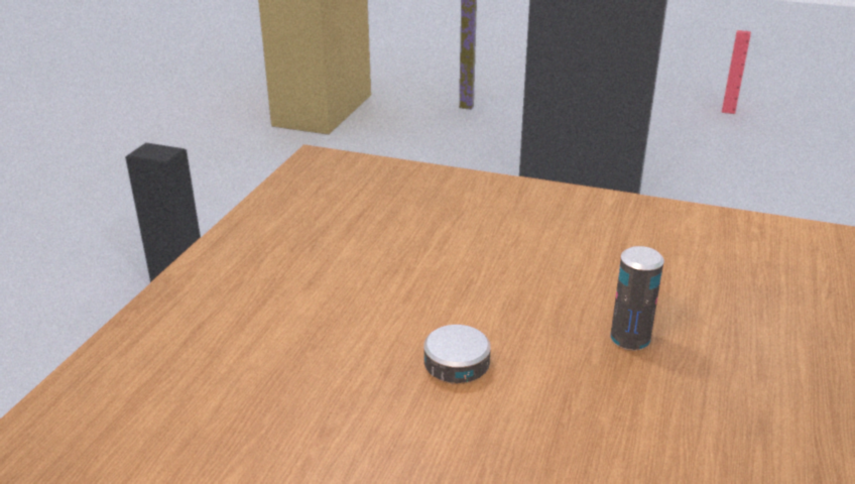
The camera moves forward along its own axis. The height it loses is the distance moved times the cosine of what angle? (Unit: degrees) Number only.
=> 59
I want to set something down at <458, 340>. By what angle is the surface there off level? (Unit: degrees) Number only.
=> 0
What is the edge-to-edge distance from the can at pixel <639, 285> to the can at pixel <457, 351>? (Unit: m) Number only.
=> 0.170
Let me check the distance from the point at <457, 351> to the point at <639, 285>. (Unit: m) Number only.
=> 0.243
